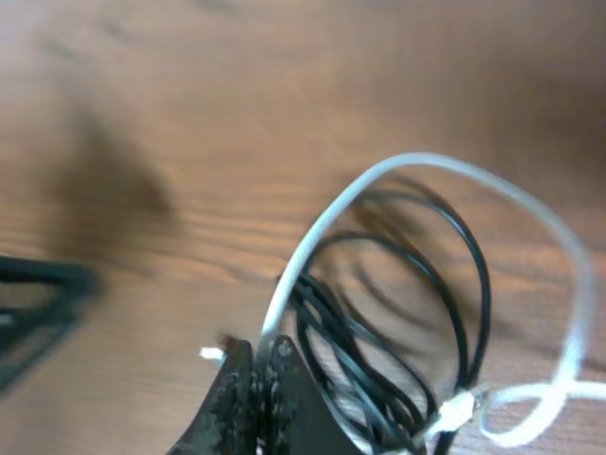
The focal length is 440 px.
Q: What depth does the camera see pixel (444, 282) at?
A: around 27 centimeters
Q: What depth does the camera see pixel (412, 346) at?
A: around 27 centimeters
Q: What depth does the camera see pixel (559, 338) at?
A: around 25 centimeters
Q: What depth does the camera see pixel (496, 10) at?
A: around 29 centimeters
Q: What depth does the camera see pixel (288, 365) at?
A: around 8 centimeters
